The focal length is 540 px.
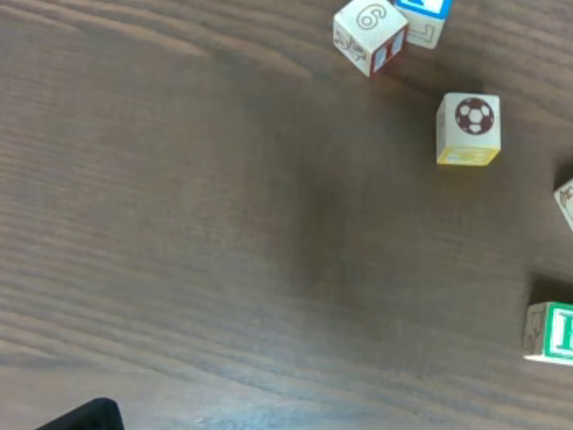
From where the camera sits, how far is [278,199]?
0.303m

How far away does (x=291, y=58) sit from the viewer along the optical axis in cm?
32.3

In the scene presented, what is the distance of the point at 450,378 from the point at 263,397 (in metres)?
0.099

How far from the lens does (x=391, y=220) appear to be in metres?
0.294

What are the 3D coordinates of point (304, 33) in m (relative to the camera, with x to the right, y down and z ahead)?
(0.012, -0.108, 0.327)

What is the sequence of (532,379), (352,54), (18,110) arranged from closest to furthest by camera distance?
(532,379) < (352,54) < (18,110)

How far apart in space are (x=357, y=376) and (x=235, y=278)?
0.274 feet

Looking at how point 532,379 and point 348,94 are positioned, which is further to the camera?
point 348,94

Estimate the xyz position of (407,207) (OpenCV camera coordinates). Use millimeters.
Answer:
(69, -4, 295)

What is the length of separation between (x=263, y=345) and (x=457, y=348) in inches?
4.08

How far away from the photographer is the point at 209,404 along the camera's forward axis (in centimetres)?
28.1

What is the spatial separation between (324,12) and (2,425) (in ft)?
0.930

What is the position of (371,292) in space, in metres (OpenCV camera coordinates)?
(0.047, 0.042, 0.286)

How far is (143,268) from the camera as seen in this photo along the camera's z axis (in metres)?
0.301

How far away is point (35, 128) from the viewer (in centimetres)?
32.6

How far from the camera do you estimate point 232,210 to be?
0.304 metres

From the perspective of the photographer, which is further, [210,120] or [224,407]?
[210,120]

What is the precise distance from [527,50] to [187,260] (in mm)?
236

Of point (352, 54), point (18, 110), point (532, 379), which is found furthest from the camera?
point (18, 110)

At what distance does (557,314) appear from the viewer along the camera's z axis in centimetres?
24.5

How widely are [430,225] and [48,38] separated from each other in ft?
0.801

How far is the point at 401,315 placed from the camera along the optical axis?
282 millimetres

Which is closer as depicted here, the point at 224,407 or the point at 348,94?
the point at 224,407
